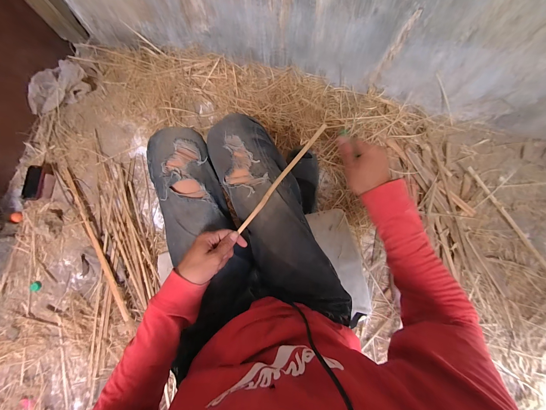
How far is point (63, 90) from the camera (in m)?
0.907
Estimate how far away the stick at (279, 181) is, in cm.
44.1
